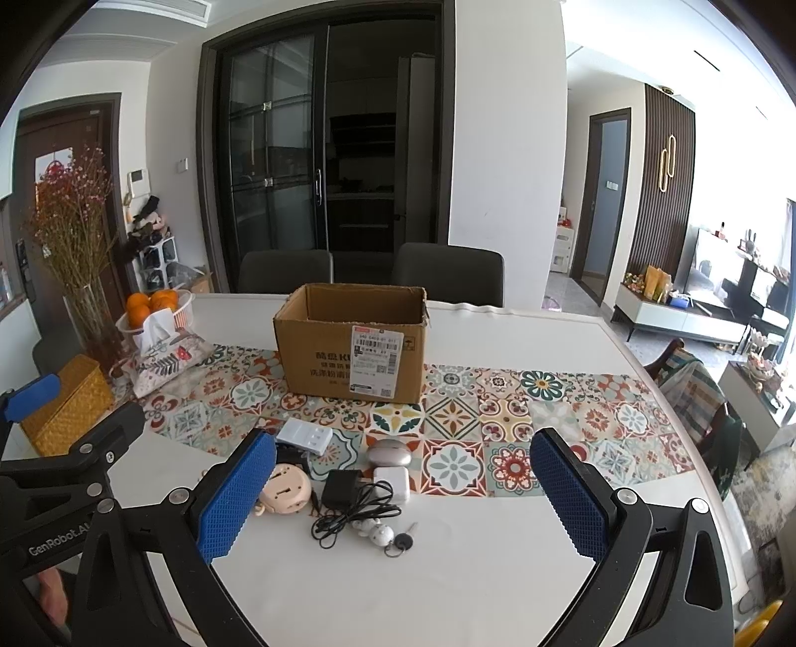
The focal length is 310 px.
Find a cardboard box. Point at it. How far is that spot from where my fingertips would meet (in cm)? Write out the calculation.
Where the fingertips would meet: at (404, 427), depth ~ 12.9 cm
Cardboard box: at (374, 326), depth ~ 43.3 cm
Ahead = object depth - fingertip depth = 43.3 - 12.9 = 30.4 cm
Right of the fingertips ~ -4.1 cm
Down from the fingertips ~ -5.9 cm
Straight-line distance = sqrt(ahead**2 + right**2 + down**2) = sqrt(30.4**2 + (-4.1)**2 + (-5.9)**2) = 31.2 cm
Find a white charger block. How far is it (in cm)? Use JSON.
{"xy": [311, 436], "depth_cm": 42.5}
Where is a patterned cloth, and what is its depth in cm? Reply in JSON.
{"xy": [468, 434], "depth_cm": 45.7}
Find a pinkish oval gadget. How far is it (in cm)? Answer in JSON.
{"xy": [286, 492], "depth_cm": 32.3}
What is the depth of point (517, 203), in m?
1.415
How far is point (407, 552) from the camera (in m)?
0.296
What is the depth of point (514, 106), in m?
1.129
